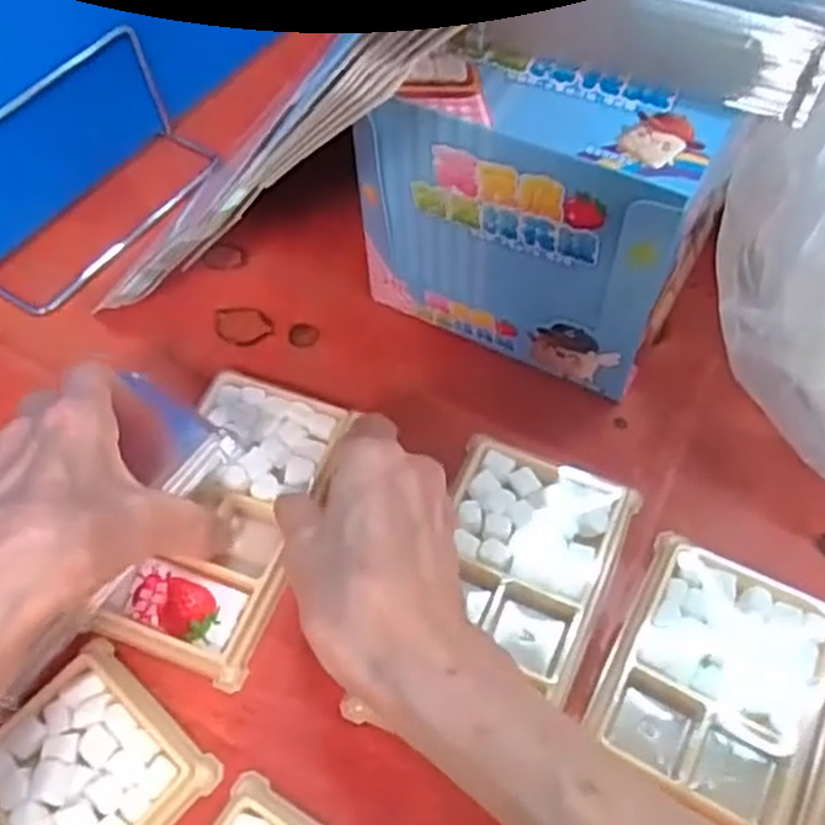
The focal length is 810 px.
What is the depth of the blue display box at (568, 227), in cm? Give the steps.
Edge pixels: (354, 125), (676, 258)
True size ~ 15.7 cm
Size in the image = sqrt((676 - 354)**2 + (258 - 125)**2) = 348 px
Distance = focal length * true size / size in the image = 810 * 15.7 / 348 = 36.5 cm
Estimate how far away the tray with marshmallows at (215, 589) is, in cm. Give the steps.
Edge pixels: (273, 384), (159, 658)
True size ~ 13.4 cm
Size in the image = sqrt((273 - 159)**2 + (658 - 384)**2) = 297 px
Distance = focal length * true size / size in the image = 810 * 13.4 / 297 = 36.5 cm
